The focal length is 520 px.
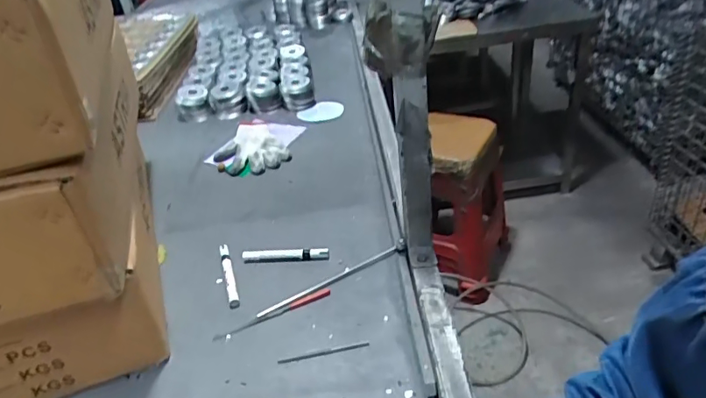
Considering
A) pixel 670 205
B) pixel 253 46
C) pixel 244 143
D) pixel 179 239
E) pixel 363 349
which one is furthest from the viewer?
pixel 670 205

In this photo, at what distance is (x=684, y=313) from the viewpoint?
295 millimetres

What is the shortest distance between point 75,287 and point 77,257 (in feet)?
0.136

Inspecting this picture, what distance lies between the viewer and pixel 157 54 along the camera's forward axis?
1.469 m

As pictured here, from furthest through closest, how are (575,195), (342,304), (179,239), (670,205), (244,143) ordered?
(575,195)
(670,205)
(244,143)
(179,239)
(342,304)

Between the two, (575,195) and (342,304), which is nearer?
(342,304)

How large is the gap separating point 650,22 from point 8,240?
8.316ft

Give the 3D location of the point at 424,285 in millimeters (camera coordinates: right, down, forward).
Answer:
(105, 127, 763)

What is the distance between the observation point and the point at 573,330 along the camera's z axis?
1.697 metres

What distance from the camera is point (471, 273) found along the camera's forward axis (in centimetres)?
186.5

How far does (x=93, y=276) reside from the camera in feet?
1.761

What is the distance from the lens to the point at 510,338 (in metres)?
1.643

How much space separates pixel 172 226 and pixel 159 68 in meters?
0.655

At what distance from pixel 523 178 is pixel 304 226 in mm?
1718

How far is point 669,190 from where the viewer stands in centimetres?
180.3

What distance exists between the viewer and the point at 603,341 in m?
1.677

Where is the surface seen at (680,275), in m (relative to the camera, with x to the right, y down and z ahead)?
(0.199, 0.047, 0.316)

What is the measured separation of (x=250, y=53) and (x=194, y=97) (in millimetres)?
261

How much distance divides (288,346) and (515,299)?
4.291ft

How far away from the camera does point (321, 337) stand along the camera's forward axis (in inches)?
27.96

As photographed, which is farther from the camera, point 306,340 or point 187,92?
point 187,92

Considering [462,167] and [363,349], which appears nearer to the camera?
[363,349]

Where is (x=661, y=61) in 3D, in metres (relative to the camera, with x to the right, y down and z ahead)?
(1.262, -0.560, 2.126)
